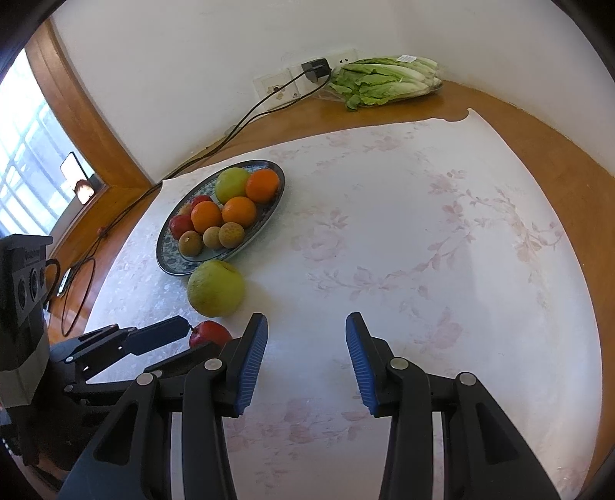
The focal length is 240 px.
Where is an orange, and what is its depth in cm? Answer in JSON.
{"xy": [261, 186], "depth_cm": 21.5}
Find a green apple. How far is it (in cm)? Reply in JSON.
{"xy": [216, 287], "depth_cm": 15.8}
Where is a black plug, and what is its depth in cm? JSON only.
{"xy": [317, 68], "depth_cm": 37.4}
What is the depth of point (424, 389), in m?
0.06
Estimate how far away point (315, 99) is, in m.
0.44
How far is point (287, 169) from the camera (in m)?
0.28
